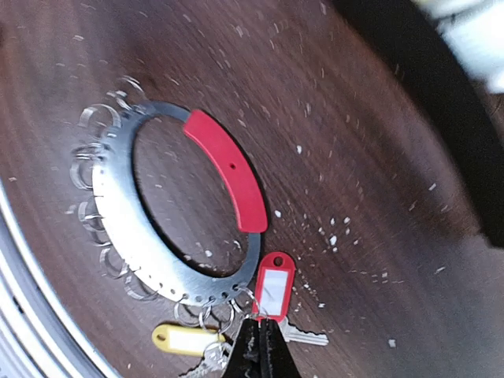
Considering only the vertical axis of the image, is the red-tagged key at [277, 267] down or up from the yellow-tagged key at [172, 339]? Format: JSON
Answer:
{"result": "up"}
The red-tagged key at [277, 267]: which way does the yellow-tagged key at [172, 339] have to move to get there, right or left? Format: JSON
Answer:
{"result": "right"}
